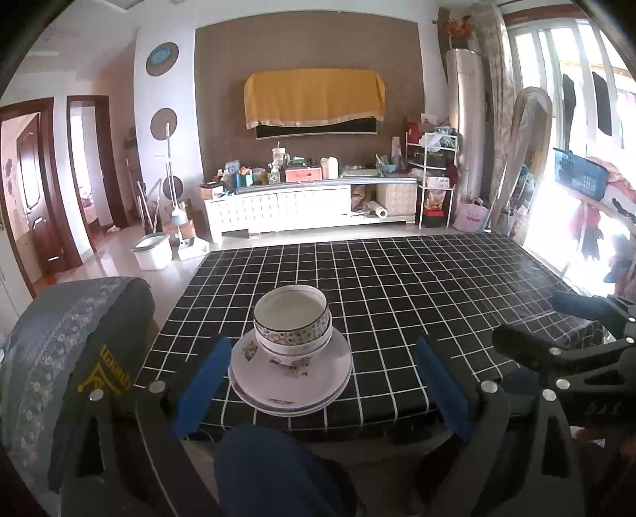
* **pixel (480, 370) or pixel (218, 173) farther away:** pixel (218, 173)
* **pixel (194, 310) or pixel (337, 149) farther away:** pixel (337, 149)
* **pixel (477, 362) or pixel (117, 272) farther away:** pixel (117, 272)
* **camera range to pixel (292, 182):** 176 cm
